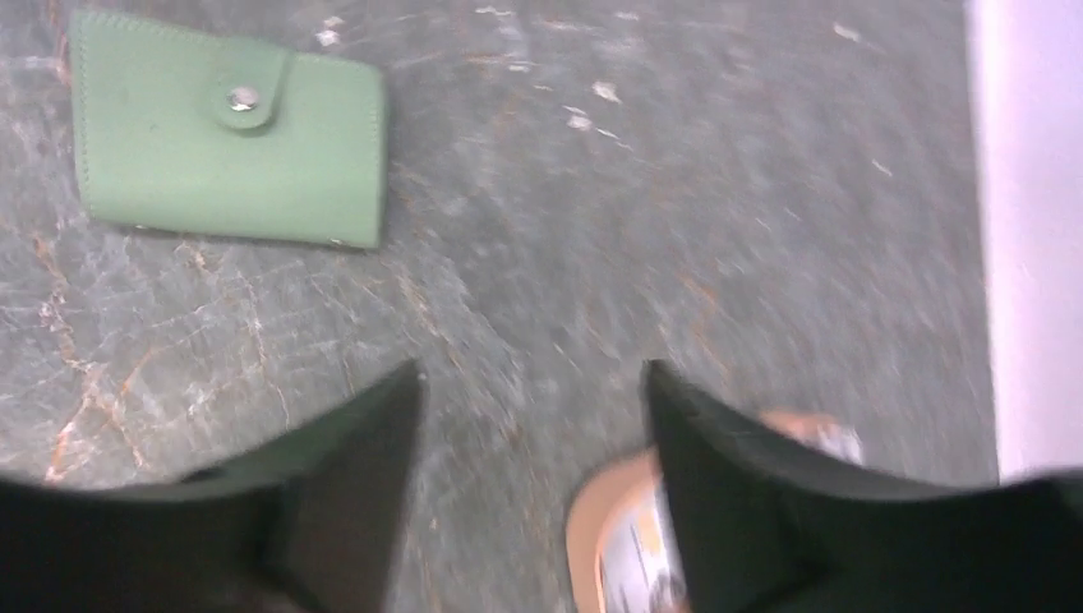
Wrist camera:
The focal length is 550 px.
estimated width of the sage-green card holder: 7.6 centimetres
